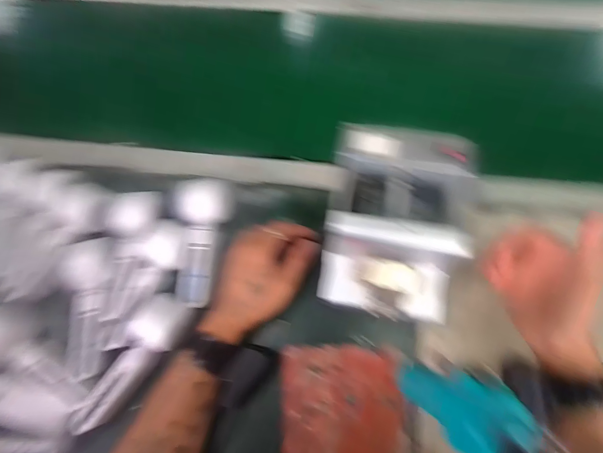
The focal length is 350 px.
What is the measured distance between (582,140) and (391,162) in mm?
1222

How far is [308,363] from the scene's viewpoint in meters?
0.397

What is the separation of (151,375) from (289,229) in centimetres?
24.7

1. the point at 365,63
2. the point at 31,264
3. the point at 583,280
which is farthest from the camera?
the point at 365,63

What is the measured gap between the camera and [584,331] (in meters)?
0.331

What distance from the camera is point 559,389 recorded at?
1.113 feet

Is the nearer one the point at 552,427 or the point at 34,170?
the point at 552,427

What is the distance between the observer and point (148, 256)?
1.491ft

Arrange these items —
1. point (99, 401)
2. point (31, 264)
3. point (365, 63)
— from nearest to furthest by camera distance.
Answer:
point (99, 401)
point (31, 264)
point (365, 63)

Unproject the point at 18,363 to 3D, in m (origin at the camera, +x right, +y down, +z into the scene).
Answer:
(-0.327, 0.158, 0.403)

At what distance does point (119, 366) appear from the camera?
40.3 cm

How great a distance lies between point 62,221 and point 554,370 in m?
0.593

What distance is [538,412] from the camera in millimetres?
348

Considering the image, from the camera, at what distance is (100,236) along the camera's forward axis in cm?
46.0

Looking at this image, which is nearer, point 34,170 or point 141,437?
point 141,437

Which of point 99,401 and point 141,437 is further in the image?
point 99,401

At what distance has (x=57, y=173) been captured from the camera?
49.5 centimetres

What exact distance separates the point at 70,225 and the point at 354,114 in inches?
18.85

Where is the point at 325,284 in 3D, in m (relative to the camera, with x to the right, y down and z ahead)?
(0.026, 0.063, 0.383)

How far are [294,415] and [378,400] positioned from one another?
0.309 feet

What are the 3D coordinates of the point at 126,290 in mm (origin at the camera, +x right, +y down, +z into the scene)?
(-218, 80, 435)

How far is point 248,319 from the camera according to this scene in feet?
1.330

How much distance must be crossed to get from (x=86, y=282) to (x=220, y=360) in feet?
0.660
